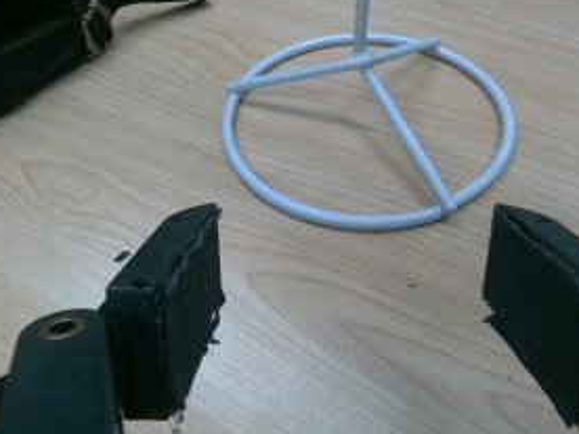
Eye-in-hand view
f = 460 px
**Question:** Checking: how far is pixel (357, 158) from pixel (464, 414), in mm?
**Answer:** ~110 mm

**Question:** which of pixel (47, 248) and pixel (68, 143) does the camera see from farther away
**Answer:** It's pixel (68, 143).

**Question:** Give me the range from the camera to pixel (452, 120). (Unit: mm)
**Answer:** Looks like 210 mm.

